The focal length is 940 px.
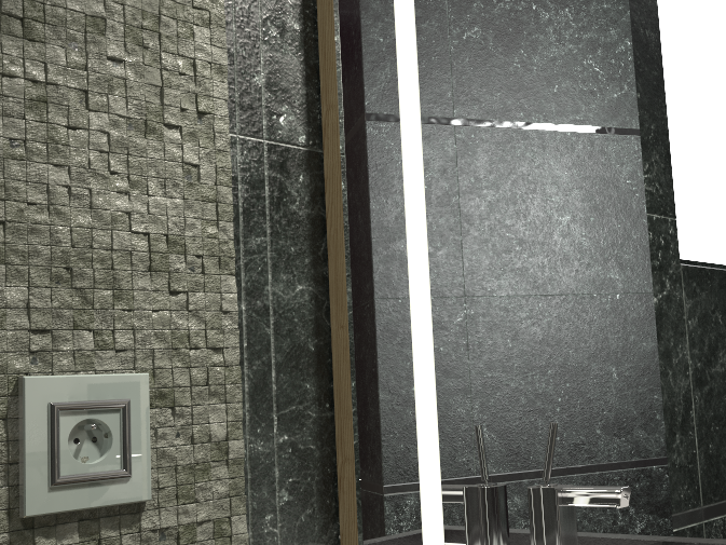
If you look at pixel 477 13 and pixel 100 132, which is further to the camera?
pixel 477 13

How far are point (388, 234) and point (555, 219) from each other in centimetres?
35

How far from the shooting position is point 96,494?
0.97m

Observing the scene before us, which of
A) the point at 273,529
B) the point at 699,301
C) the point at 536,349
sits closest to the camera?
the point at 273,529

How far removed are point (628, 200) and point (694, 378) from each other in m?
0.40

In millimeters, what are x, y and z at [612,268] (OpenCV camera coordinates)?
(412, -8, 1524)

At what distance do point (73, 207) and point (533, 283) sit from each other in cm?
66

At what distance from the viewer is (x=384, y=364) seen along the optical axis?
1.18 meters

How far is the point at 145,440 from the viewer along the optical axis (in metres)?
1.00

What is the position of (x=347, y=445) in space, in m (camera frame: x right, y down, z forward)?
(-0.02, 0.21, 1.15)

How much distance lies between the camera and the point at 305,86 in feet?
4.00

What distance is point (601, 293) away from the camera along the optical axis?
4.91 ft

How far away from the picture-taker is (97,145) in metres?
1.03

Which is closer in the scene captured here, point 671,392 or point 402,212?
point 402,212

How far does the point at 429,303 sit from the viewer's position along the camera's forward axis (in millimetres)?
1242

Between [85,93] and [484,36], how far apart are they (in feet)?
1.98

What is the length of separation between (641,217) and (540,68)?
13.1 inches

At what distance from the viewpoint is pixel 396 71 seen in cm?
126

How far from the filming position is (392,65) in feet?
4.12

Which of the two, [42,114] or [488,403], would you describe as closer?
[42,114]

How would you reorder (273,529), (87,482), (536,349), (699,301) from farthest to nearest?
(699,301)
(536,349)
(273,529)
(87,482)

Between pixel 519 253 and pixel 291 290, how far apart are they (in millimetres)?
381

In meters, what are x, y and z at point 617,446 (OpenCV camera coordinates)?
(0.41, 0.28, 1.47)
